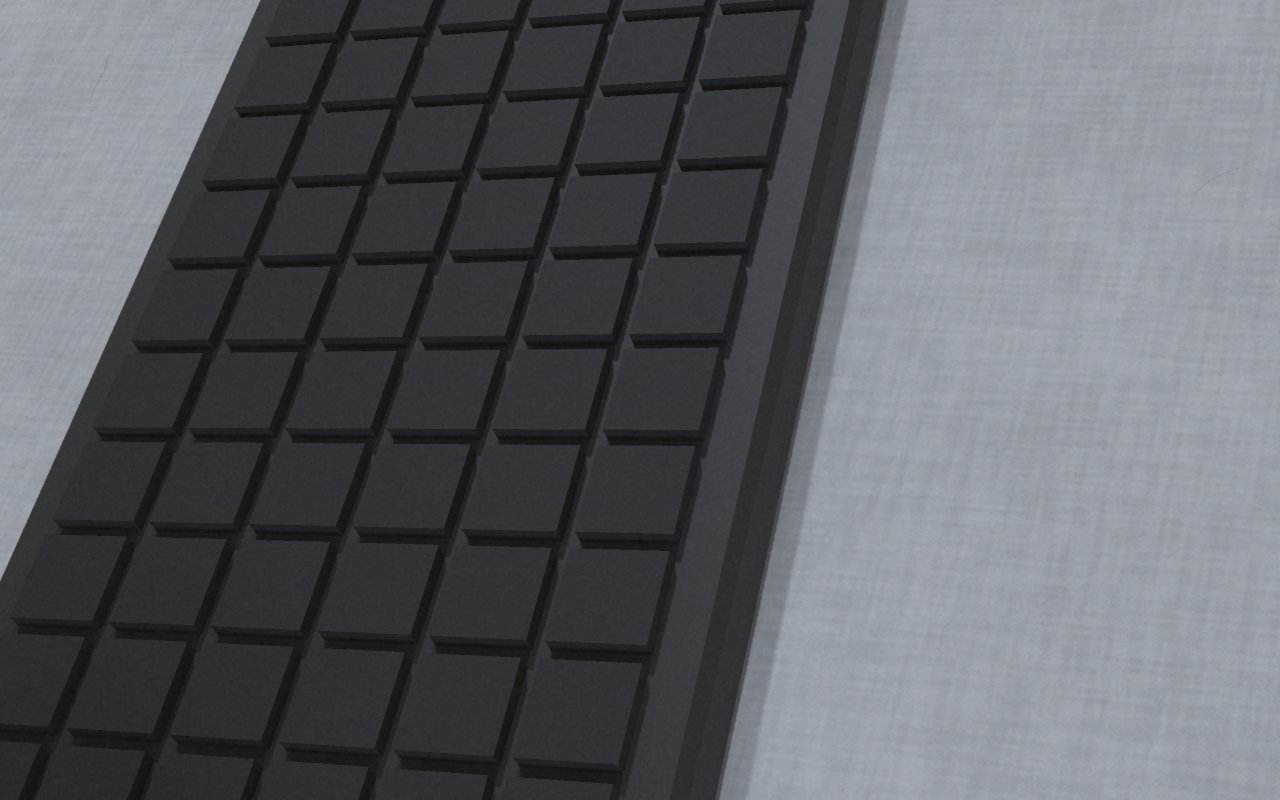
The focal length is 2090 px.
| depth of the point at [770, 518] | 12.8 inches |
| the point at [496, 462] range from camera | 13.0 inches |
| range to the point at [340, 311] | 14.2 inches |
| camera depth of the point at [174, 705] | 12.7 inches |
